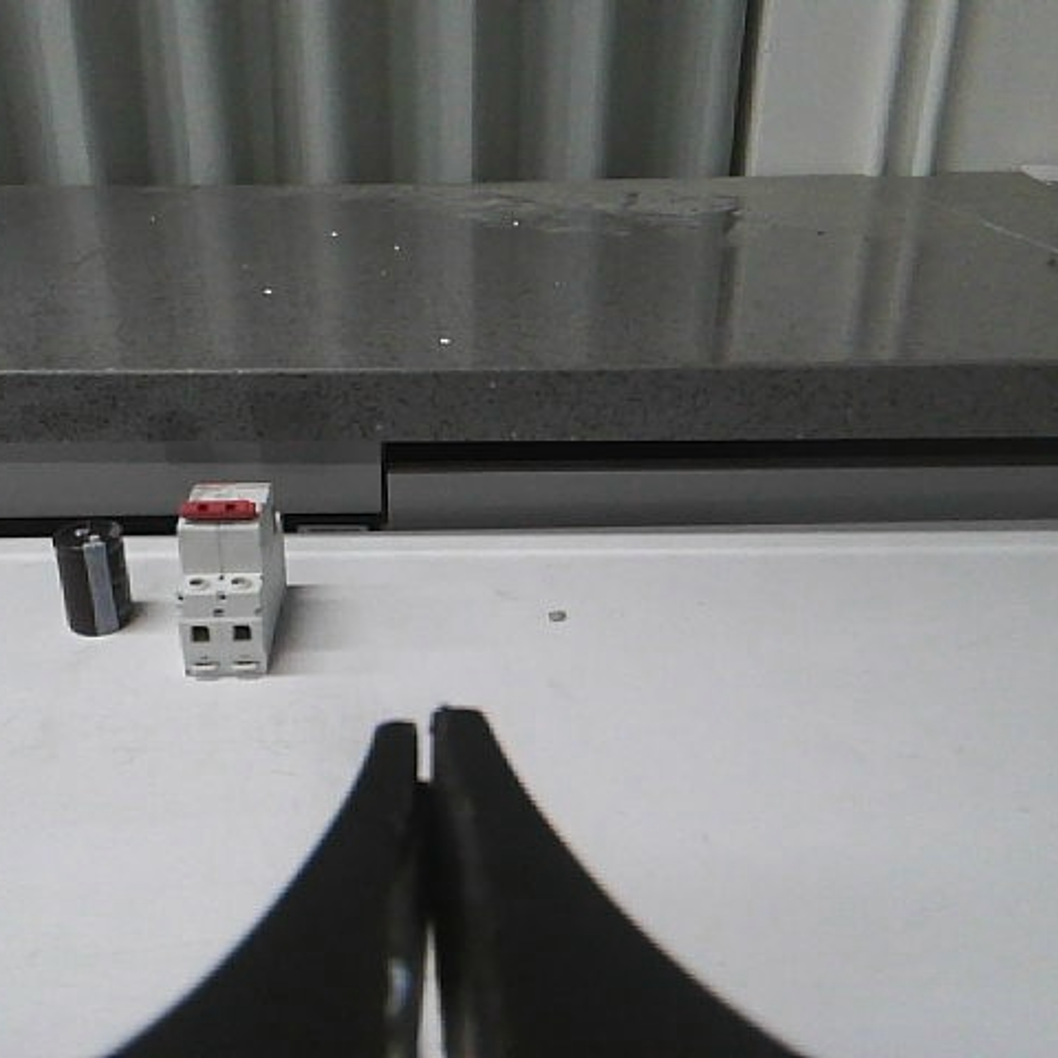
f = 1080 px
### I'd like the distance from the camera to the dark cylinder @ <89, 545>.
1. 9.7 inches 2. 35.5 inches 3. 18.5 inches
3. 18.5 inches

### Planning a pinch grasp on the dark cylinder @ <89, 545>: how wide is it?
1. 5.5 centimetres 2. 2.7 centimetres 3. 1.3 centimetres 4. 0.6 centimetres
2. 2.7 centimetres

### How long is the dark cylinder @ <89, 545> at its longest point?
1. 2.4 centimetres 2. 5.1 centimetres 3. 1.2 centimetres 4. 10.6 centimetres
2. 5.1 centimetres

